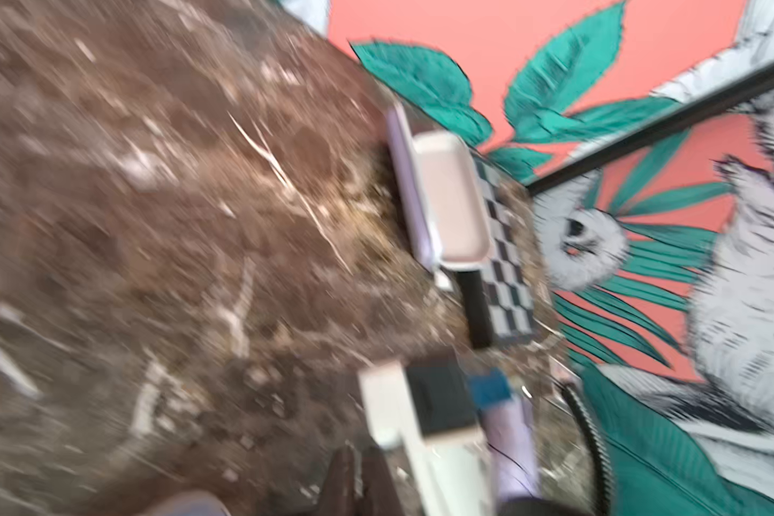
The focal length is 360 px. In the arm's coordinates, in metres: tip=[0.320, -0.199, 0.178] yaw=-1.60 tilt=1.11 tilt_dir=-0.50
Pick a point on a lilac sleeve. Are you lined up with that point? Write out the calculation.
Lilac sleeve: at (411, 192)
Spot straight below the gripper: (156, 457)
Gap right in the picture ≈ 0.189 m
Gap up in the picture ≈ 0.237 m
Picture right, in the arm's axes = (cos(yaw), sin(yaw)) = (cos(-1.60), sin(-1.60)) = (-0.029, -1.000)
Picture up, in the arm's axes = (-sin(yaw), cos(yaw)) = (1.000, -0.029)
Move = gap right × picture right + gap up × picture up = 0.189 × (-0.029, -1.000) + 0.237 × (1.000, -0.029) = (0.232, -0.196) m
Goal = tip + move = (0.320, -0.199) + (0.232, -0.196) = (0.552, -0.395) m
Distance to move = √(0.232² + (-0.196)²) = 0.304 m
Lined up (within 0.02 m)? 0.304 ≥ 0.02, so no
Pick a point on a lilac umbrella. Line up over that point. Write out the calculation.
Lilac umbrella: at (510, 448)
Spot straight below the gripper: (156, 457)
Gap right in the picture ≈ 0.350 m
Gap up in the picture ≈ 0.003 m
Picture right, in the arm's axes = (cos(yaw), sin(yaw)) = (cos(-1.60), sin(-1.60)) = (-0.029, -1.000)
Picture up, in the arm's axes = (-sin(yaw), cos(yaw)) = (1.000, -0.029)
Move = gap right × picture right + gap up × picture up = 0.350 × (-0.029, -1.000) + 0.003 × (1.000, -0.029) = (-0.007, -0.350) m
Goal = tip + move = (0.320, -0.199) + (-0.007, -0.350) = (0.313, -0.549) m
Distance to move = √((-0.007)² + (-0.350)²) = 0.350 m
Lined up before moving (within 0.02 m)? 0.350 ≥ 0.02, so no
